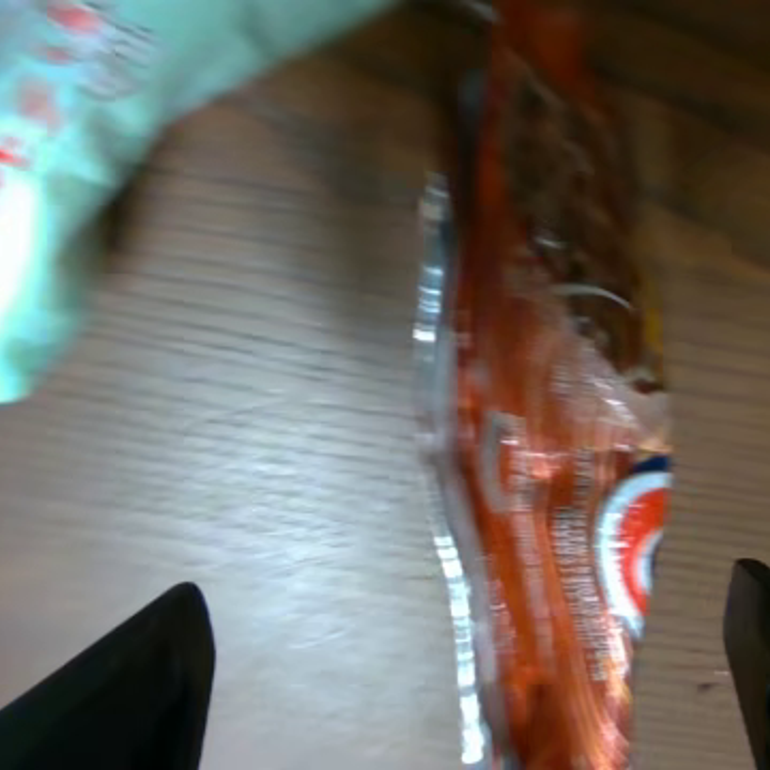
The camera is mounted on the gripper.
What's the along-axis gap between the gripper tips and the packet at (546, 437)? Approx. 2.7 centimeters
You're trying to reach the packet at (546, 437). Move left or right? Right
